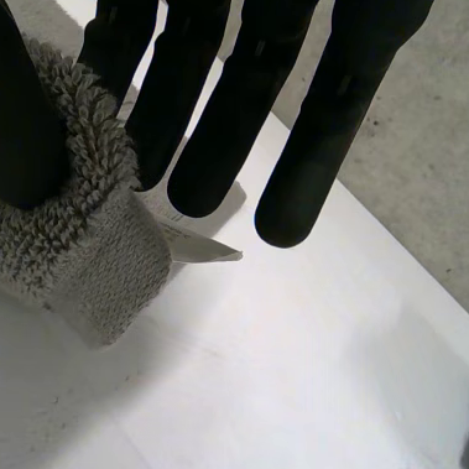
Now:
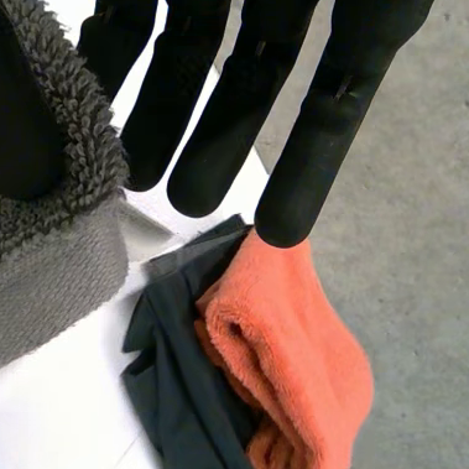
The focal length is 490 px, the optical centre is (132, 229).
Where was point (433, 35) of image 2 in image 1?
out of view
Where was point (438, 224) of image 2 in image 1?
out of view
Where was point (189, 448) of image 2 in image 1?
out of view
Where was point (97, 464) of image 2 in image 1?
out of view
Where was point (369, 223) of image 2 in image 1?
out of view
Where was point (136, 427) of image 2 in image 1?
out of view
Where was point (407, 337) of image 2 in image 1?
out of view
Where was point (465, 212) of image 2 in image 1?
out of view
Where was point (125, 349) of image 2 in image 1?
out of view
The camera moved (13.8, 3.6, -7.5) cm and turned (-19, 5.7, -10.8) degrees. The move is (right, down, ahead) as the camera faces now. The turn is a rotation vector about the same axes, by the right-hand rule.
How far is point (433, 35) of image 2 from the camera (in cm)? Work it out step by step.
Same point in image 1: out of view, so can't triangulate
Depth: about 61.3 cm
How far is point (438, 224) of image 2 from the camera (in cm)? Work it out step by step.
Same point in image 1: out of view, so can't triangulate
Depth: about 72.2 cm
